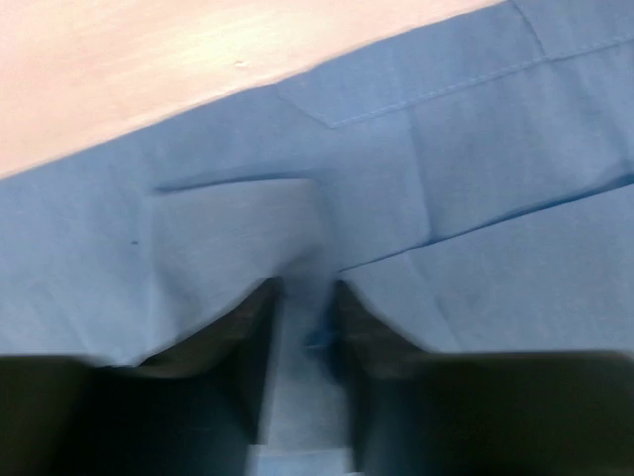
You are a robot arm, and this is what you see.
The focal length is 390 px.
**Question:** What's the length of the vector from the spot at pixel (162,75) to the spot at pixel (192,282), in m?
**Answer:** 0.072

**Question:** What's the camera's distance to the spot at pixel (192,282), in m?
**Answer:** 0.146

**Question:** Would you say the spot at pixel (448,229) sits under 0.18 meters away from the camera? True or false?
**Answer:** true

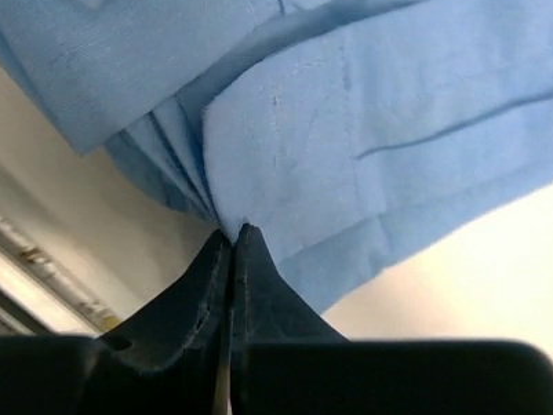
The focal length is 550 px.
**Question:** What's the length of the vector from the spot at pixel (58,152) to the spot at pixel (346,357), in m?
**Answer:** 0.135

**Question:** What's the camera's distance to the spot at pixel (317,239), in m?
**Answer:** 0.174

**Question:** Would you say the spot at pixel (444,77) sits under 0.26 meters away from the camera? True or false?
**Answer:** true

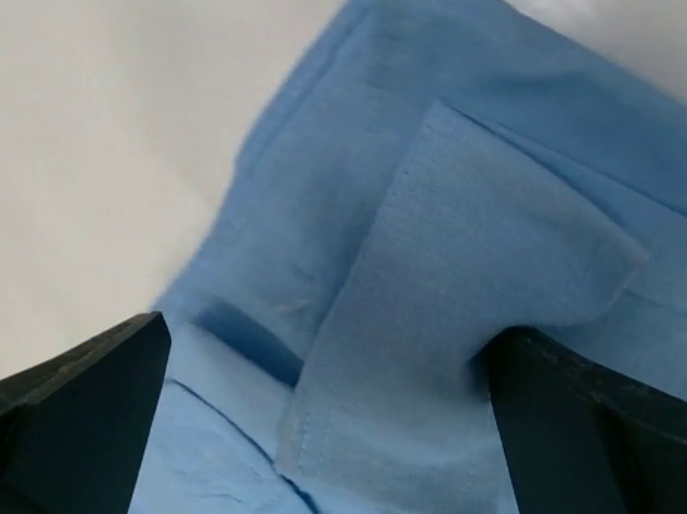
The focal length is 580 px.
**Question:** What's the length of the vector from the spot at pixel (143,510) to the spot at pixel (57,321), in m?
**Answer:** 0.081

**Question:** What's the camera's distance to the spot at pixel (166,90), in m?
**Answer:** 0.173

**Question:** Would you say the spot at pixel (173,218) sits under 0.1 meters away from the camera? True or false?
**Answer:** false

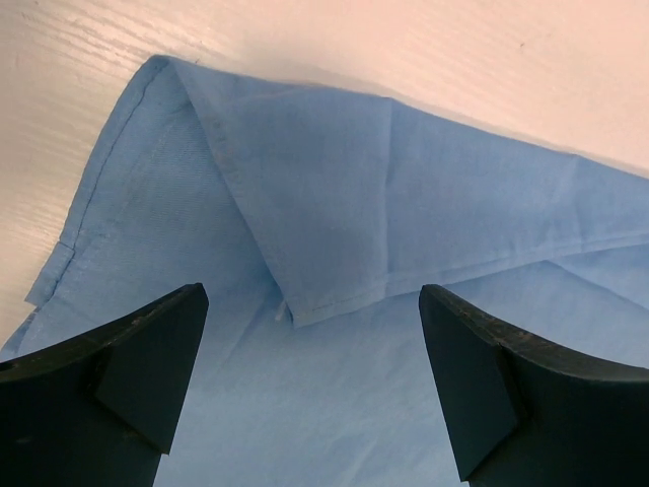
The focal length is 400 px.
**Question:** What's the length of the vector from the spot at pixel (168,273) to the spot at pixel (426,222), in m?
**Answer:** 0.127

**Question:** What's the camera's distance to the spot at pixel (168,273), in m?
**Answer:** 0.185

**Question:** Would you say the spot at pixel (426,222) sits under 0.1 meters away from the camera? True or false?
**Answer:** false

